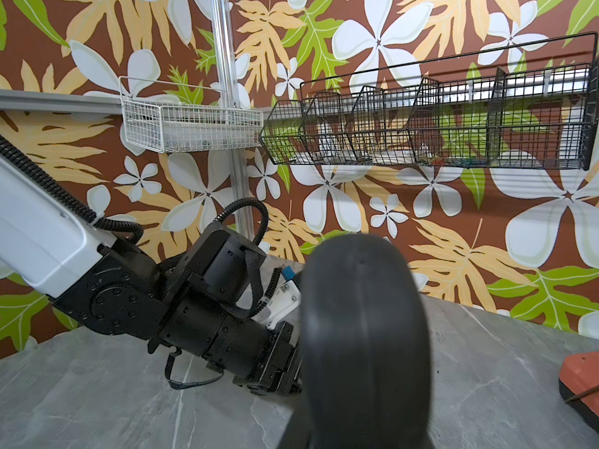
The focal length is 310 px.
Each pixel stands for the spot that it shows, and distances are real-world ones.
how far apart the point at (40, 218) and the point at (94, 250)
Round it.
Around 4 centimetres, point to point.
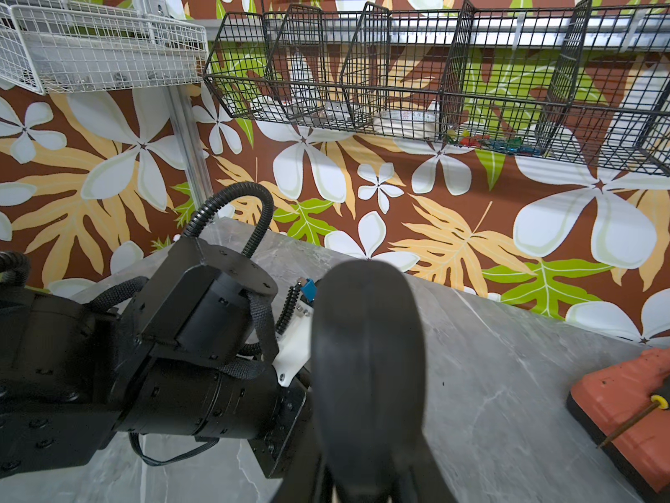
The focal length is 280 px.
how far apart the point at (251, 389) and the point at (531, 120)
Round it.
Around 43 centimetres, point to point.
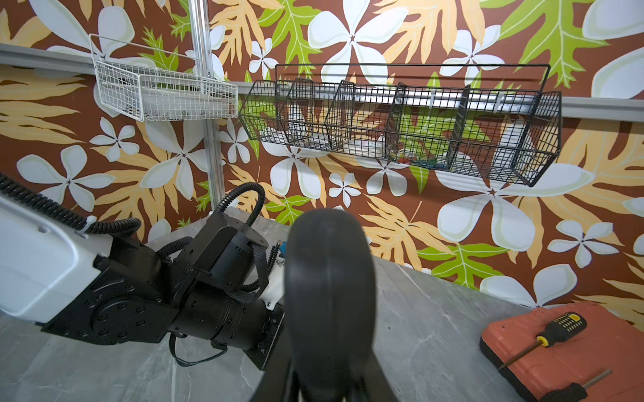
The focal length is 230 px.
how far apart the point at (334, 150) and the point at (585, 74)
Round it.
Around 44 centimetres, point to point.
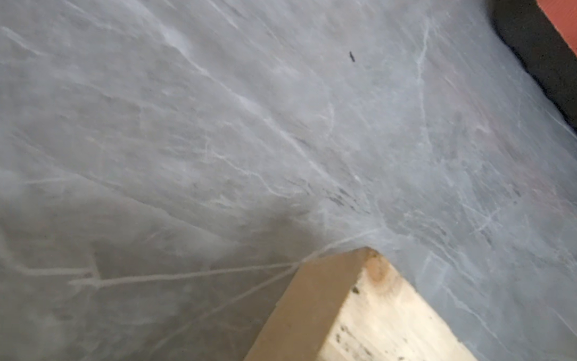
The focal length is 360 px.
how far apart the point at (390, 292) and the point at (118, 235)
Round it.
Around 9 centimetres, point to point.
